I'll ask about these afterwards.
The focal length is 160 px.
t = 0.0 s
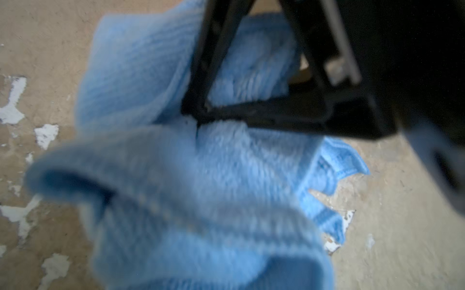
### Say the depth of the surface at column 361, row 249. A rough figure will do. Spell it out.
One hundred seven millimetres

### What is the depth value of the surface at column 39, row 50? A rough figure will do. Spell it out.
One hundred nineteen millimetres

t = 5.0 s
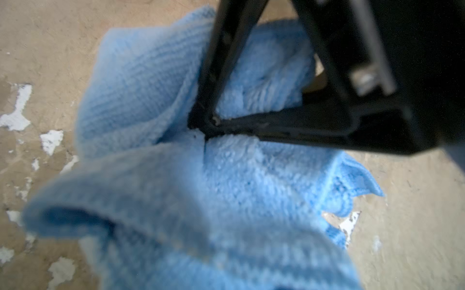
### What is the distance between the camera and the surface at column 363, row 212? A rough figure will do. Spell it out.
One hundred eleven millimetres

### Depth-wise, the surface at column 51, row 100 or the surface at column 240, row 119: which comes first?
The surface at column 240, row 119

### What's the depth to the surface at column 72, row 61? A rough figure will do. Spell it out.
One hundred twenty-two millimetres

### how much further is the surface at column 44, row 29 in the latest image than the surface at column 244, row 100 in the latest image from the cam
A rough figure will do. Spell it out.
Sixty-five millimetres

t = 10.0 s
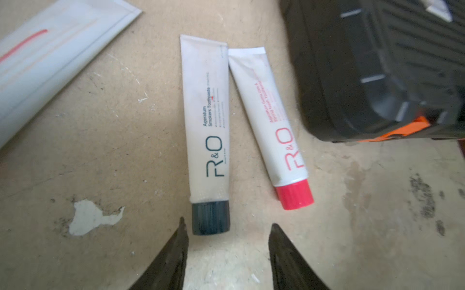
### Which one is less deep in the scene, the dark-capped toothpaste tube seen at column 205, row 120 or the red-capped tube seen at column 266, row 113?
The dark-capped toothpaste tube

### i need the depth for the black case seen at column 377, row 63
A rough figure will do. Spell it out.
One hundred twenty-four millimetres

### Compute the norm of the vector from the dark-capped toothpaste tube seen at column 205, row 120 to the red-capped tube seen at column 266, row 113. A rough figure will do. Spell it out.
Fifty-nine millimetres

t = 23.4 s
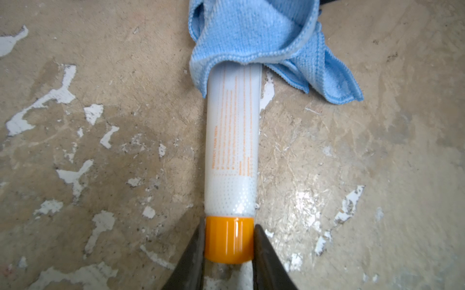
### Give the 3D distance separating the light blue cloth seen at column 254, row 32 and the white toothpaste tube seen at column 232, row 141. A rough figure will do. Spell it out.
Sixty-four millimetres

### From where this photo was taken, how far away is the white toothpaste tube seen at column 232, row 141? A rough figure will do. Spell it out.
Ninety-seven millimetres

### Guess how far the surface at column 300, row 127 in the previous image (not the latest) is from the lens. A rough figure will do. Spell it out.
One hundred eighty-seven millimetres

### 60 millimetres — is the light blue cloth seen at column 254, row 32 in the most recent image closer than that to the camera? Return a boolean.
False

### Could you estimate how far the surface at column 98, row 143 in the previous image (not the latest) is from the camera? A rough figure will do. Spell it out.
One hundred twenty-two millimetres

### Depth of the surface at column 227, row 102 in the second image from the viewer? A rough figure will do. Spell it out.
Sixty-four millimetres

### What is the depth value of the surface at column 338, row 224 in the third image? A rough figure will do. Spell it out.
One hundred seventy-two millimetres

